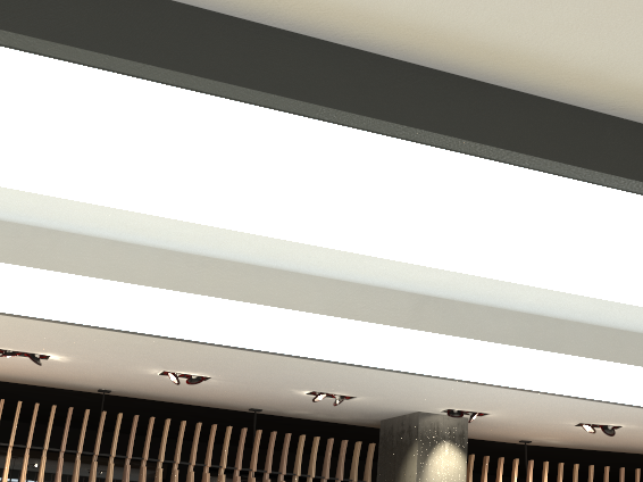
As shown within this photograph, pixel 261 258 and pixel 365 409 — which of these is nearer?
pixel 261 258

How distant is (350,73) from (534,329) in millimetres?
3781

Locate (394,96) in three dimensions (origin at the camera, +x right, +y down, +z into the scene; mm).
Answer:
(249, -492, 3389)

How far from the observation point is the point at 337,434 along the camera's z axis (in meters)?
15.6

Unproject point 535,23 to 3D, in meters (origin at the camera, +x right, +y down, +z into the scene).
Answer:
(0.68, -0.69, 3.11)

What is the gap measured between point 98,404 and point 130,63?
38.9ft

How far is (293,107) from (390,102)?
0.33 m

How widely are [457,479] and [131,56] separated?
9327 mm

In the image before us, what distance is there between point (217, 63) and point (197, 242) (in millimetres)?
2682

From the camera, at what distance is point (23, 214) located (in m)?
5.55

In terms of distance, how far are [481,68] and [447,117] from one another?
21 centimetres

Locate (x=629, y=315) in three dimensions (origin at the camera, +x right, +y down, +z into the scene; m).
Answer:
(2.02, 0.49, 6.54)

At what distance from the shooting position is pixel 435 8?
10.1 ft

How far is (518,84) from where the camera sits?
3.53m

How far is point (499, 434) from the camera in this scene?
1308 cm

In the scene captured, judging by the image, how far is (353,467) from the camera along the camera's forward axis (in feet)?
41.4

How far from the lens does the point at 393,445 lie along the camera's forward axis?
39.8 feet

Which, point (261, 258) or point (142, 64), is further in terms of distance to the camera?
point (261, 258)

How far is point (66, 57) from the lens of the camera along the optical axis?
3.11 m

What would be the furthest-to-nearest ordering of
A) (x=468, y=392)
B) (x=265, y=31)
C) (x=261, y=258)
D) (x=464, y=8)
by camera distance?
(x=468, y=392) → (x=261, y=258) → (x=265, y=31) → (x=464, y=8)

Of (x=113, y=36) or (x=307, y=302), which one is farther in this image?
(x=307, y=302)

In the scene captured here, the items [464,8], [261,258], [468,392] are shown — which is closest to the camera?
[464,8]

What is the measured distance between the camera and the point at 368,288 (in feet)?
20.9
